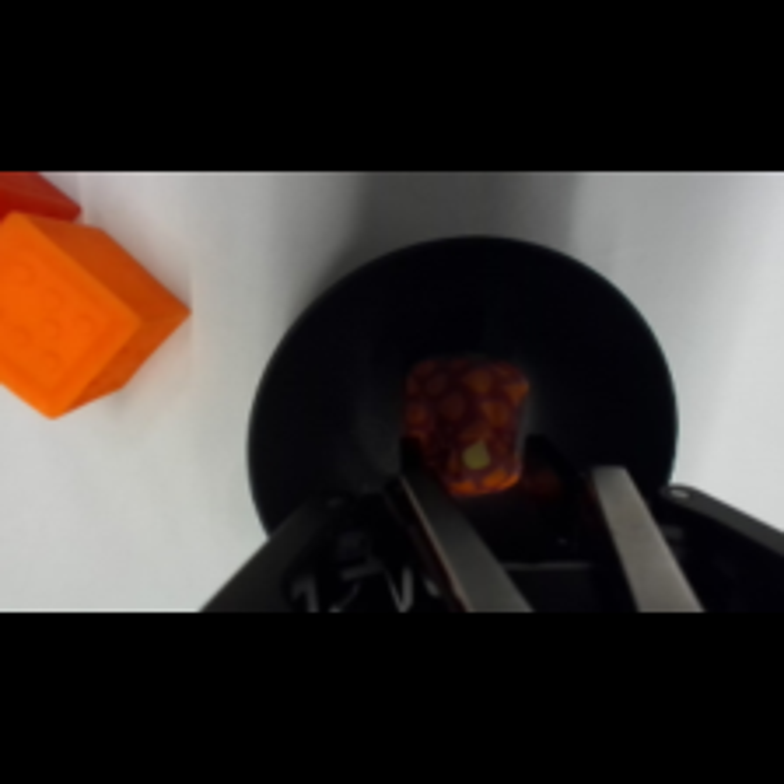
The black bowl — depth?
20.8 centimetres
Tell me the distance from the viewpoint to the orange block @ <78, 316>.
16.0 centimetres
